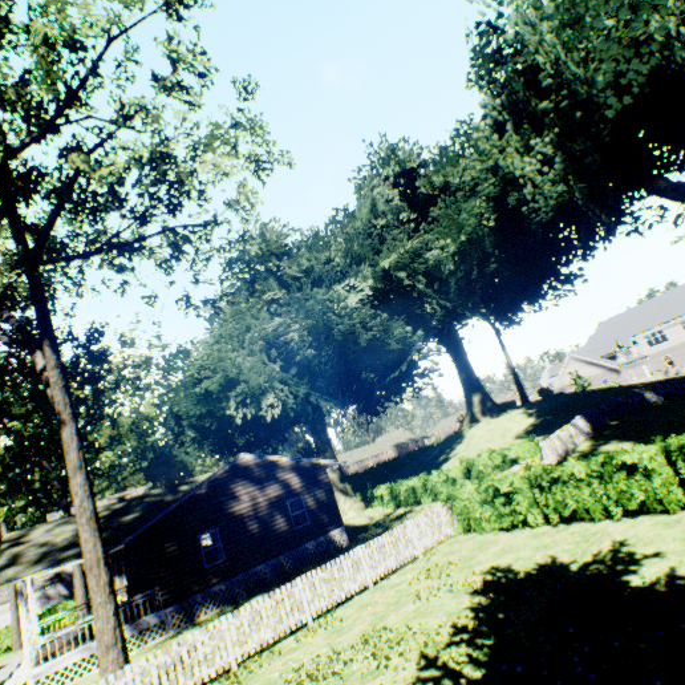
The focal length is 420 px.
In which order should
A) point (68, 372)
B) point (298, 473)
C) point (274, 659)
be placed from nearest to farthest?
point (274, 659) → point (68, 372) → point (298, 473)

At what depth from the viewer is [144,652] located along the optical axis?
1787cm

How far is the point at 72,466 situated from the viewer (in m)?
13.1

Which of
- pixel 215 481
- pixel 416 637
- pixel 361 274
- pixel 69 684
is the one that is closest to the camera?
pixel 416 637

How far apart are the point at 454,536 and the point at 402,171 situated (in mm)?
33101

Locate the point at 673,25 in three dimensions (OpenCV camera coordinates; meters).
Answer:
(8.76, -8.40, 11.00)

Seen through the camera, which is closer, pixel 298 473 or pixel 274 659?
pixel 274 659

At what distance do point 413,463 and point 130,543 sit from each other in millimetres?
32183

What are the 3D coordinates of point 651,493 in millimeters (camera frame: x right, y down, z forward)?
(8530, 4134, 11781)

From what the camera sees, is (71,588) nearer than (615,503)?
No

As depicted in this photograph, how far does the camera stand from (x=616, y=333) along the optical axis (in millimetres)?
68212

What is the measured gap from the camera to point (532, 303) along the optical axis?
39601 mm

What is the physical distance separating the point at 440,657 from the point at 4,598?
56036mm

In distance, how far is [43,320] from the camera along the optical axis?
43.4 feet

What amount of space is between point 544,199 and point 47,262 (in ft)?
70.3

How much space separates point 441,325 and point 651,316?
4438 centimetres

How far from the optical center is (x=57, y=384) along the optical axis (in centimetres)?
1332

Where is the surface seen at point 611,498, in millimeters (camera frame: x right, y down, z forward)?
(8008, 4614, 12709)

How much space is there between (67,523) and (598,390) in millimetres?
42947

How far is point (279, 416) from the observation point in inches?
1328

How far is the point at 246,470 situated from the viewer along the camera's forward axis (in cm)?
2388

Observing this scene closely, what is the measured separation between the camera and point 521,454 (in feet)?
73.1
